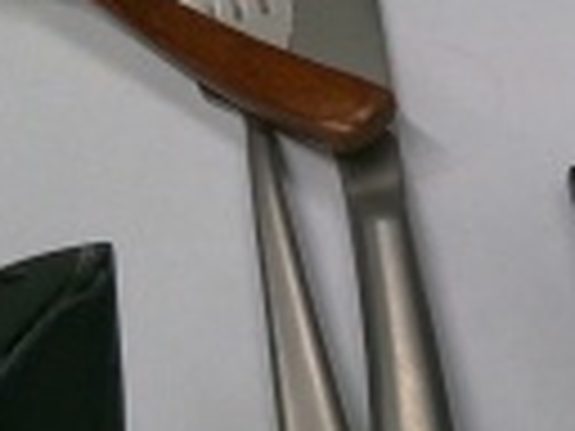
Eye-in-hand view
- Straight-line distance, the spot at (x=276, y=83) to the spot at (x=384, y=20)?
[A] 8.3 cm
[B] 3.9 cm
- B
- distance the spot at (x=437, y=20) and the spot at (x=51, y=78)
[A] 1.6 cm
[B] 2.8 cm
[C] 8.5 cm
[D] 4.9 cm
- C
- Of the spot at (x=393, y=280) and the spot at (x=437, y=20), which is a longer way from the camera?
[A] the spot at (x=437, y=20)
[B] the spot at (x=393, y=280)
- A
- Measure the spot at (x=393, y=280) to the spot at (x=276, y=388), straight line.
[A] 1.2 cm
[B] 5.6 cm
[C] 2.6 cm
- C
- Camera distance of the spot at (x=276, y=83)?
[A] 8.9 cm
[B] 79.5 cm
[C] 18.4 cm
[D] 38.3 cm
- C
